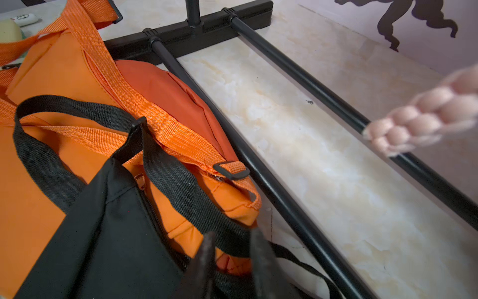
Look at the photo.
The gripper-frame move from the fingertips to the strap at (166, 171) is 49 millimeters left, 16 millimeters up and 38 millimeters forward.
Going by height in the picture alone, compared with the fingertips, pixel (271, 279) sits lower.
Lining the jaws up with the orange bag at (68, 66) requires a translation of 183 millimeters left and 76 millimeters up.
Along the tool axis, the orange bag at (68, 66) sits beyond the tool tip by 135 millimeters.
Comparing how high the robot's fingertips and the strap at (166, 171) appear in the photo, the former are lower.
